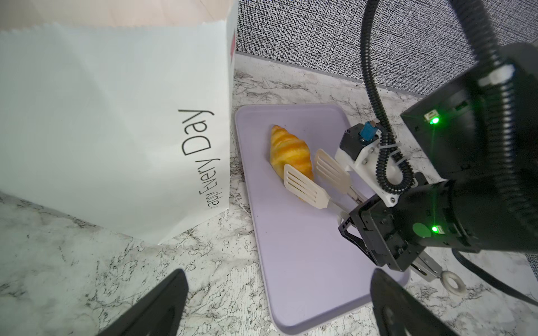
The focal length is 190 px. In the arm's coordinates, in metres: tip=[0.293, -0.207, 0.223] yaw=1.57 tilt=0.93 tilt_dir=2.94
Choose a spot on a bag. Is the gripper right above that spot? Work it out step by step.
Bag: at (117, 116)
Spot straight below the gripper: (238, 271)
Gap right in the image ~ -0.081 m
Gap up in the image ~ 0.066 m
Image right, in the arm's axes = (cos(yaw), sin(yaw)) = (cos(1.57), sin(1.57)) = (0.001, 1.000)
Image up, in the arm's axes = (-sin(yaw), cos(yaw)) = (-1.000, 0.001)
Move = gap right * image right + gap up * image up = -0.081 * (0.001, 1.000) + 0.066 * (-1.000, 0.001) = (-0.066, -0.081) m
Target = tip + move = (0.293, -0.207) + (-0.066, -0.081) = (0.227, -0.288) m
Length of the move = sqrt((-0.066)**2 + (-0.081)**2) = 0.104 m
Lined up (within 0.02 m)? 0.104 >= 0.02, so no
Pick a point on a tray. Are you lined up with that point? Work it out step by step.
Tray: at (305, 262)
Spot straight below the gripper: (238, 271)
Gap right in the image ~ 0.108 m
Gap up in the image ~ 0.012 m
Image right, in the arm's axes = (cos(yaw), sin(yaw)) = (cos(1.57), sin(1.57)) = (0.001, 1.000)
Image up, in the arm's axes = (-sin(yaw), cos(yaw)) = (-1.000, 0.001)
Move = gap right * image right + gap up * image up = 0.108 * (0.001, 1.000) + 0.012 * (-1.000, 0.001) = (-0.012, 0.108) m
Target = tip + move = (0.293, -0.207) + (-0.012, 0.108) = (0.281, -0.099) m
Length of the move = sqrt((-0.012)**2 + 0.108**2) = 0.109 m
Lined up (within 0.02 m)? 0.109 >= 0.02, so no
